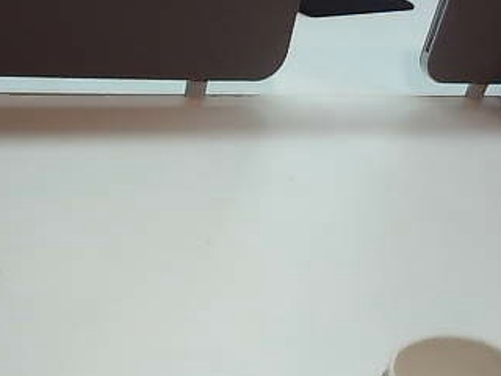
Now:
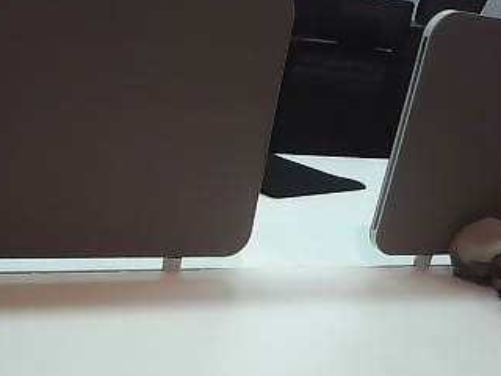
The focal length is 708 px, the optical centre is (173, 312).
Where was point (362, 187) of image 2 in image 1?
[410, 6]
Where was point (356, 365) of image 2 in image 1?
[399, 204]
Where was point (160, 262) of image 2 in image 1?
[183, 86]
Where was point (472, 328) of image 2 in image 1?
out of view
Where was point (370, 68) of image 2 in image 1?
out of view
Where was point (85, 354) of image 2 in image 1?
[100, 186]
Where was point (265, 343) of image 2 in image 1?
[299, 179]
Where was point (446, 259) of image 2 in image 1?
out of view
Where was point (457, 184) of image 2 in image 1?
out of view
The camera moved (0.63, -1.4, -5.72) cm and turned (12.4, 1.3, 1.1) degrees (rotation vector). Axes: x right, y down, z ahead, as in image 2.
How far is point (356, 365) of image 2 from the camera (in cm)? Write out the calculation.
Same point in image 1: (399, 204)
Lens distortion: small
With the camera's turn undone = (399, 204) rotated by (-12.4, -1.3, -1.1) degrees = (379, 354)
Parallax in x = 379 - 356 = 23 px
Pixels from centre = 379 - 173 = 206 px
Depth = (focal length * move right - pixels from centre * move ahead) / parallax = (708 * 0.63 - 206 * (-5.72)) / 23 = (446.04 - (-1178.32)) / 23 = 1624.36 / 23 = 70.6 cm
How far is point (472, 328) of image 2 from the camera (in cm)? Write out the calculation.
Same point in image 1: out of view, so can't triangulate
Depth: about 85.9 cm
